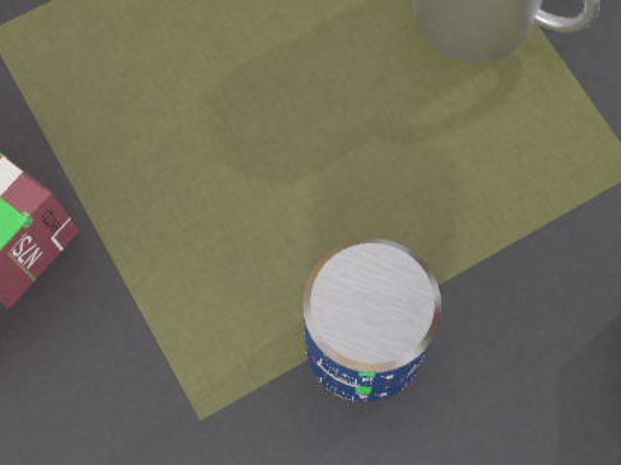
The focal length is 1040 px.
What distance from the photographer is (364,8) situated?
0.730 metres

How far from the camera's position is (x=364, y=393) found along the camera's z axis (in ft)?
1.990

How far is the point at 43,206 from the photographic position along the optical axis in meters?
0.614

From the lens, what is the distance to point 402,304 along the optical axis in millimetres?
550

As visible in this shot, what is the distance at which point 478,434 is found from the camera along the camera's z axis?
2.093 feet

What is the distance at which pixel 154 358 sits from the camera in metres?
0.655

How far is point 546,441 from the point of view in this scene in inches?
25.03

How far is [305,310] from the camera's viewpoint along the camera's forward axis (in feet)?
1.813

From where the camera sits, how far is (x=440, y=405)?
644 millimetres
